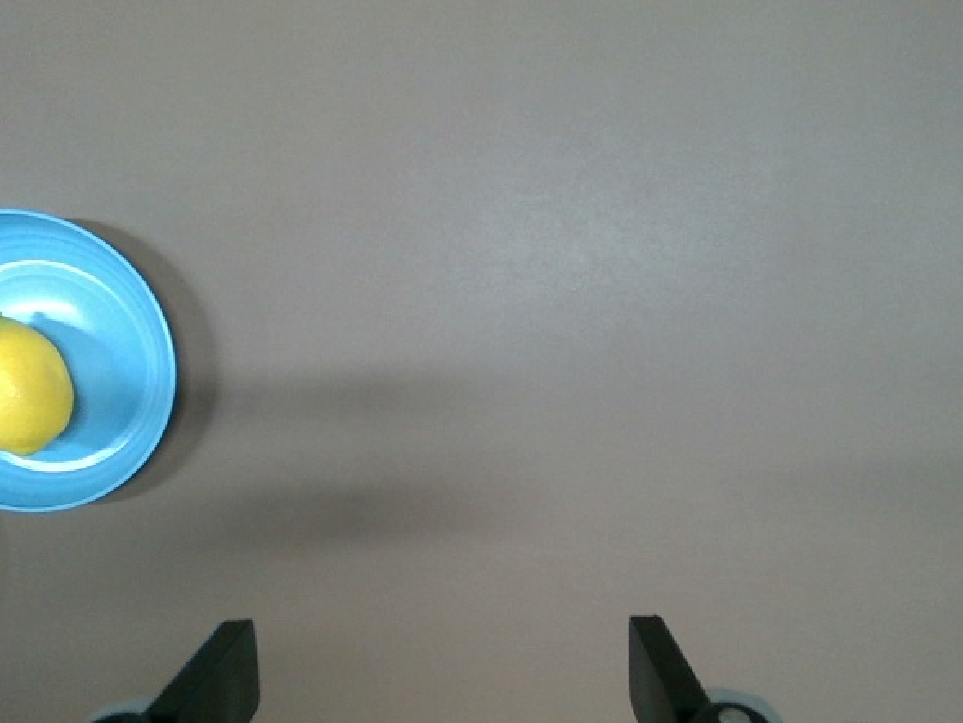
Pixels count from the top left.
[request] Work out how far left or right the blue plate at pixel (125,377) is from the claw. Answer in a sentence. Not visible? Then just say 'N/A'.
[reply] It's 23.2 cm left.
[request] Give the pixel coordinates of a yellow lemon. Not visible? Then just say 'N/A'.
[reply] (13,385)
